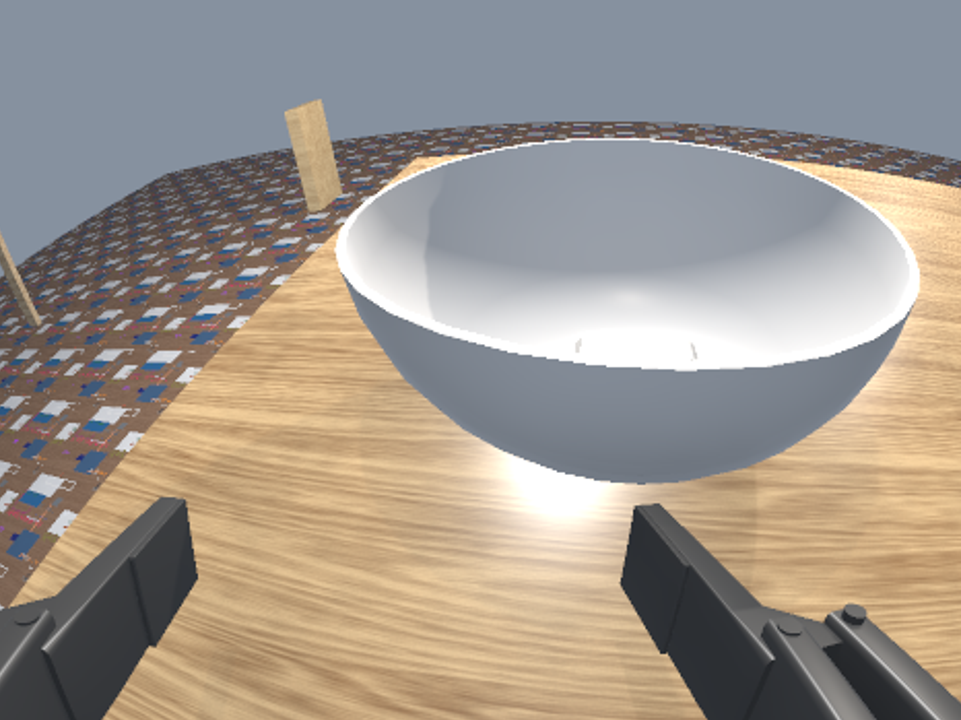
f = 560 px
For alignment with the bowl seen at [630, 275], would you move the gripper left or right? Looks like right.
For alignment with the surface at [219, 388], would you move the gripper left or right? Looks like left.
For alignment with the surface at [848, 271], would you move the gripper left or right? Looks like right.
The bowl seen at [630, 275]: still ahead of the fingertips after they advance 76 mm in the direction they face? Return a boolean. true
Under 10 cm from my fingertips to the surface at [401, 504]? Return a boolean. true
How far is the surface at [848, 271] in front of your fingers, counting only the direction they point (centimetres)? Around 5.3 cm forward.
